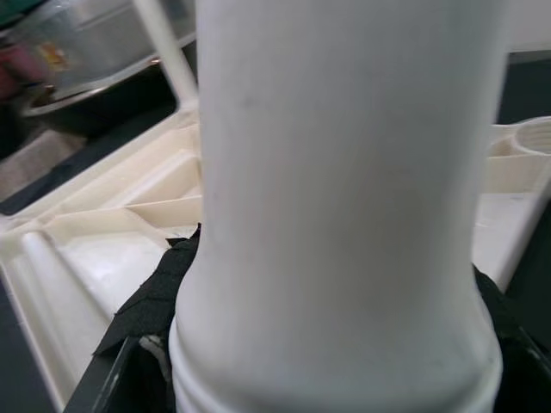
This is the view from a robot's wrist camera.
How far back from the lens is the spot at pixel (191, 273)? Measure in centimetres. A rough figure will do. Depth: 7 cm.
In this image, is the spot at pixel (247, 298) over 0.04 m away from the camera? yes
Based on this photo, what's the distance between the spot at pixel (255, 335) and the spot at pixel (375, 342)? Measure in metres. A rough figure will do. Close to 0.02 m.
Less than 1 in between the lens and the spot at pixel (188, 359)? no
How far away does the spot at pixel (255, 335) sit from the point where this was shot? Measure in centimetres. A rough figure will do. I'd say 6 cm.
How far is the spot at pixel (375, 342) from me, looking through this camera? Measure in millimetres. Approximately 59 mm.
